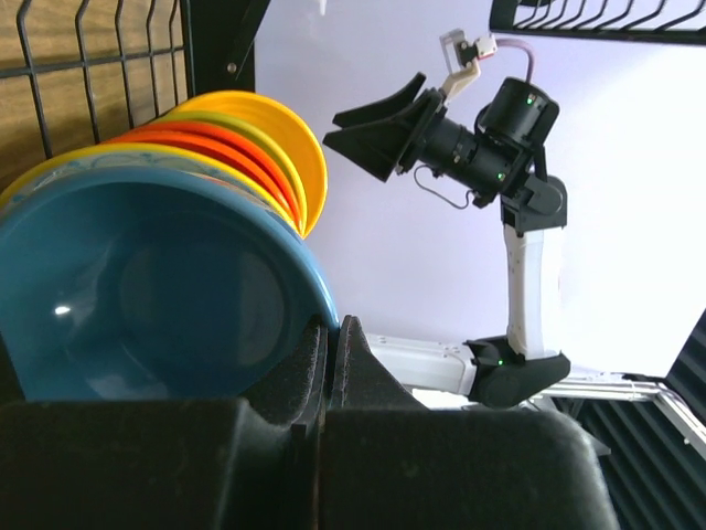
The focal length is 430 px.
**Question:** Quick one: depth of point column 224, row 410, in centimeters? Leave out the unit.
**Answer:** 3.6

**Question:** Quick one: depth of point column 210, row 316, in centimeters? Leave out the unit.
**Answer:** 17.0

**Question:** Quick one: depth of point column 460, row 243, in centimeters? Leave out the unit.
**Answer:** 84.6

